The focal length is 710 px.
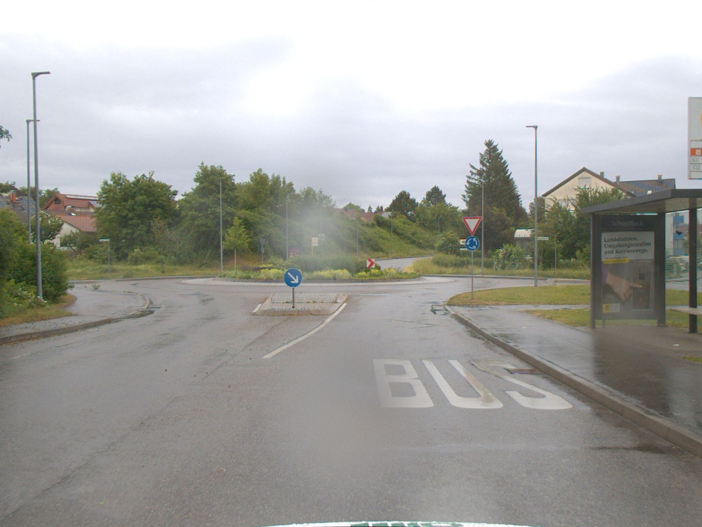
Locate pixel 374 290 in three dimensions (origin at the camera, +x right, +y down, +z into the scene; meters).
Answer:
(1.21, 1.30, 36.36)

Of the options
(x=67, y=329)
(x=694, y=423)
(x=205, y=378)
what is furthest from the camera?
(x=67, y=329)

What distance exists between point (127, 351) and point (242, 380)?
470 cm

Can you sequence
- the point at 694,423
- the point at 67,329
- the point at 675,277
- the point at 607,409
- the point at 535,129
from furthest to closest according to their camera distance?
1. the point at 535,129
2. the point at 67,329
3. the point at 675,277
4. the point at 607,409
5. the point at 694,423

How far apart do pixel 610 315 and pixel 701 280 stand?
211 cm

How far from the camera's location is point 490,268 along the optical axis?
63.7 m

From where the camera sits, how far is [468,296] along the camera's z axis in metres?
29.8

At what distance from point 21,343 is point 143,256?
64.9 meters

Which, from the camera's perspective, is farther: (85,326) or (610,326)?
(85,326)

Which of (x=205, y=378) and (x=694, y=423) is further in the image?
(x=205, y=378)

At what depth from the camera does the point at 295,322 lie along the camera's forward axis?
781 inches

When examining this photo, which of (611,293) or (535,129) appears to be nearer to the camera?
(611,293)

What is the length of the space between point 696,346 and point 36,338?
45.2 ft

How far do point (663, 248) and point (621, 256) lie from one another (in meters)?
0.92

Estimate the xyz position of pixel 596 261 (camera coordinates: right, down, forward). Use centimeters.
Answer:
(531, -3, 1524)

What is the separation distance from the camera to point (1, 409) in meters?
7.96

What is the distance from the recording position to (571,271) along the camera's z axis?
56.0 meters

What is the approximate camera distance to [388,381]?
960 centimetres

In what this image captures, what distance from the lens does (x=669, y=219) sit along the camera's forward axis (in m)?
15.2

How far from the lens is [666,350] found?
441 inches

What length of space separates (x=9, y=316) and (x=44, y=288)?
6842 millimetres

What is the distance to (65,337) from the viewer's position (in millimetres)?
17640

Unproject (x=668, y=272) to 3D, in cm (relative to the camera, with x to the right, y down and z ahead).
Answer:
(690, 19, 1519)
